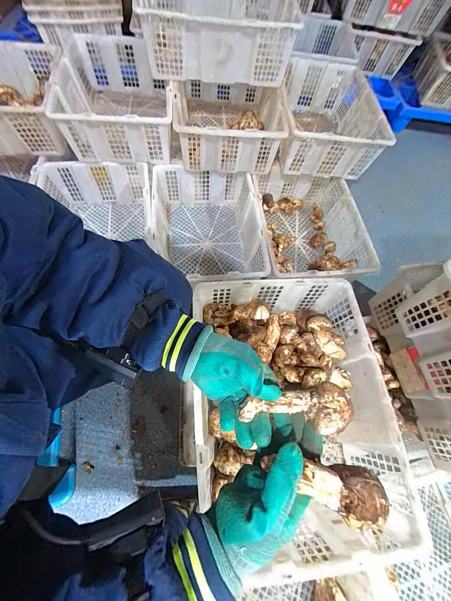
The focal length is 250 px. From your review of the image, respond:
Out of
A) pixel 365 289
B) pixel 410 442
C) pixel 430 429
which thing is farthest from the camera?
pixel 365 289

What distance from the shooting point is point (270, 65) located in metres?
0.758

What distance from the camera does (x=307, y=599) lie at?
0.566m

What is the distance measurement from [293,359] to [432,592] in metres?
0.663

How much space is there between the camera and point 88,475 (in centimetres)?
63.4

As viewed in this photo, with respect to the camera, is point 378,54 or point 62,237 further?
point 378,54

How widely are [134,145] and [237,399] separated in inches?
32.36

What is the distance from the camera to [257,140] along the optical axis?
74.4 cm

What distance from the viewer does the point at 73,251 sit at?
10.65 inches

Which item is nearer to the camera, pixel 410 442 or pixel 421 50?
pixel 410 442

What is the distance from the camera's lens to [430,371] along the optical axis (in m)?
0.463

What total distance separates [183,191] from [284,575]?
1037 mm

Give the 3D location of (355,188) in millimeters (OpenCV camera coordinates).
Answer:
(582, -501, 1109)

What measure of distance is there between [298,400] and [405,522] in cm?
35.6

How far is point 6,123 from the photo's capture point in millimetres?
710

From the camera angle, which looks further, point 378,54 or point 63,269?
point 378,54

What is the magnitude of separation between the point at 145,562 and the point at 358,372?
1.524 feet

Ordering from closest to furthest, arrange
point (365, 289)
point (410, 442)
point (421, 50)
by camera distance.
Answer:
point (410, 442) < point (365, 289) < point (421, 50)

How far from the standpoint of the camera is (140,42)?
86.2 cm

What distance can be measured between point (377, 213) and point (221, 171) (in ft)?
2.319

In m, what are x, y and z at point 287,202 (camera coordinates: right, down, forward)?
(0.252, -0.400, 1.007)

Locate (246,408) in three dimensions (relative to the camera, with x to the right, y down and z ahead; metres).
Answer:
(0.024, 0.122, 0.280)

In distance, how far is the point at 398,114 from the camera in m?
1.141
